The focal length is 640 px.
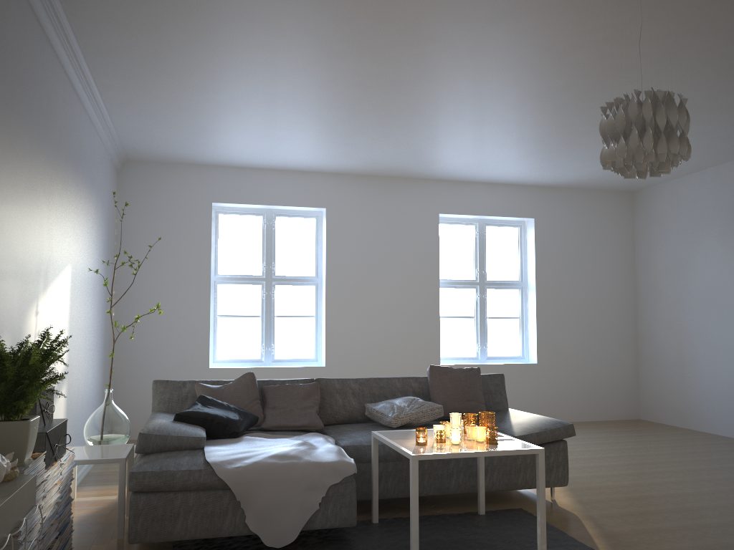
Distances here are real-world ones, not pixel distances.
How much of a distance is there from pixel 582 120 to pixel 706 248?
2582 mm

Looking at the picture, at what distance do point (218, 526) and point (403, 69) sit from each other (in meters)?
2.97

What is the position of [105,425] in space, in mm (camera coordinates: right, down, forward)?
(-1579, 847, 3841)

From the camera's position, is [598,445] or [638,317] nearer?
[598,445]

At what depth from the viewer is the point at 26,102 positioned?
10.2 ft

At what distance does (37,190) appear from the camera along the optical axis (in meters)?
3.36

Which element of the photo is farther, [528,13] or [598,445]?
[598,445]

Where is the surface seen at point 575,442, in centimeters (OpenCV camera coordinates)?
(200, 151, 608)

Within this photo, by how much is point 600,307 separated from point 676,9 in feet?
15.6

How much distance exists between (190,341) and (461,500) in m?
3.51

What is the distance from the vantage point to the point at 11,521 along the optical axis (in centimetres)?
191

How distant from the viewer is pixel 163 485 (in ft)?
9.69

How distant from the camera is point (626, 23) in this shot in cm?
356

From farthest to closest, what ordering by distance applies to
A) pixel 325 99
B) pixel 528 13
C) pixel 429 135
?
pixel 429 135 → pixel 325 99 → pixel 528 13

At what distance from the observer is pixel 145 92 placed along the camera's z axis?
180 inches

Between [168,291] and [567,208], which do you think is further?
[567,208]

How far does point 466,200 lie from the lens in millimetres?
7334

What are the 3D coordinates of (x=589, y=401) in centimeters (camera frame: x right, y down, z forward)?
(264, 138, 755)

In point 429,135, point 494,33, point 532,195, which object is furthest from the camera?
point 532,195

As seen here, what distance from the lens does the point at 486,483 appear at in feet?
12.6

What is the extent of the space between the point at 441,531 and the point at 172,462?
145 cm

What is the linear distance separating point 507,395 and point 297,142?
3732mm

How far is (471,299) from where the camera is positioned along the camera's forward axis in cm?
753
